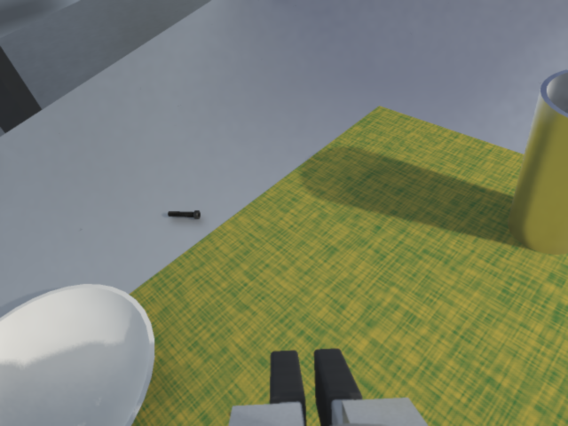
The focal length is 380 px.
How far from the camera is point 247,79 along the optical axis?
1.652 feet

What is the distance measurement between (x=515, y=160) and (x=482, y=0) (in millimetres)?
392

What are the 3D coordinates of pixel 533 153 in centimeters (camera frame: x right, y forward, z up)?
(14.8, 22.6, 3.5)

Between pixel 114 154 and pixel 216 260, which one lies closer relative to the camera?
pixel 216 260

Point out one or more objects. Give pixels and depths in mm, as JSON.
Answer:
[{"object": "bowl", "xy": [74, 358], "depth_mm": 248}, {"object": "bolt", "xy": [185, 214], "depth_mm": 329}]

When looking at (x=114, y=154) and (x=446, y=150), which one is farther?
(x=114, y=154)

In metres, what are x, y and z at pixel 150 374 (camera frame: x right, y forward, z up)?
(-0.074, 0.211, -0.089)

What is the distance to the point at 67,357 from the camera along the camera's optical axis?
0.250 m

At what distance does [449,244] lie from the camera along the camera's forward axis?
0.276 m

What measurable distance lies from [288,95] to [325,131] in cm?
9.3

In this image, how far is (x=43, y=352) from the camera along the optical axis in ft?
0.830

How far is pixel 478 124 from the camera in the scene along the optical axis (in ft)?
1.216

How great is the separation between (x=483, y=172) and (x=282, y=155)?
0.180 meters

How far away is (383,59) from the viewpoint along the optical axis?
1.610 feet

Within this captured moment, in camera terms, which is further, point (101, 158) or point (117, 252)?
point (101, 158)

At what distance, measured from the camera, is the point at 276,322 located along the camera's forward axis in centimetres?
25.1

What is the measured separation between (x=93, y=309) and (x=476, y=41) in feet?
1.733

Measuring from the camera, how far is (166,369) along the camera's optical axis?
0.784 feet
